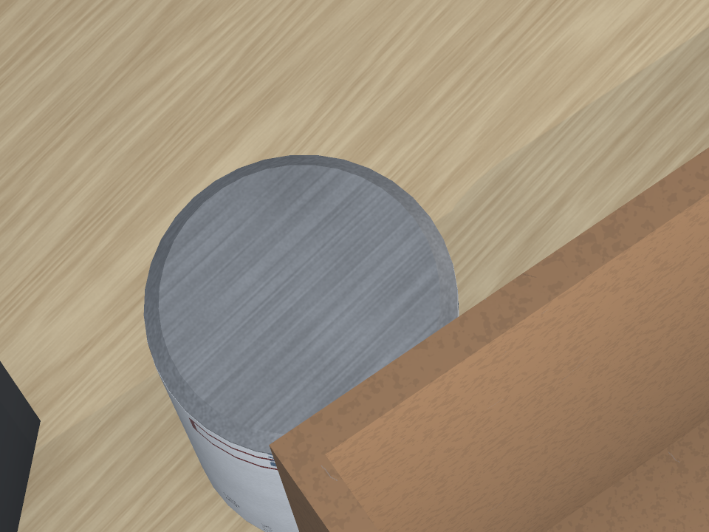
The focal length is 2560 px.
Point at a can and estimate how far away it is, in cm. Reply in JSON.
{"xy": [286, 309], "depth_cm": 59.7}
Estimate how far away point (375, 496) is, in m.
0.53
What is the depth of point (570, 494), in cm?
66.2
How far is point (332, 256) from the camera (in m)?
0.60
